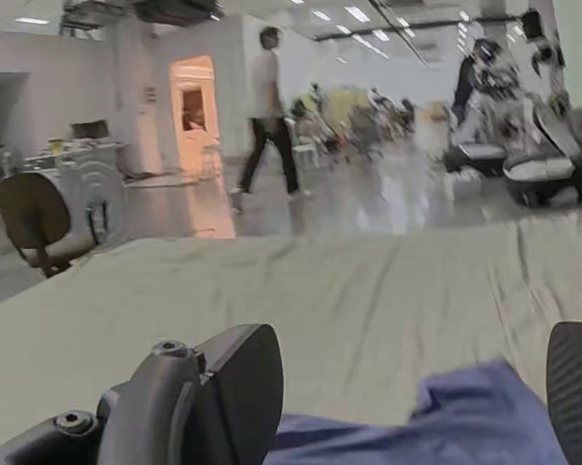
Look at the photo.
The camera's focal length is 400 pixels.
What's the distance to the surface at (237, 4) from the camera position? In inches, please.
approximately 295.8 in
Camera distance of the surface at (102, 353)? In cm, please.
approximately 78.4 cm
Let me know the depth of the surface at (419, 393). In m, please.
approximately 0.538 m
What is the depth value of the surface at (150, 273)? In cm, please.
approximately 123.6 cm
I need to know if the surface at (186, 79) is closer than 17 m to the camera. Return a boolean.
true
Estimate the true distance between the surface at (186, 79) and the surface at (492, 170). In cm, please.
approximately 637.5 cm
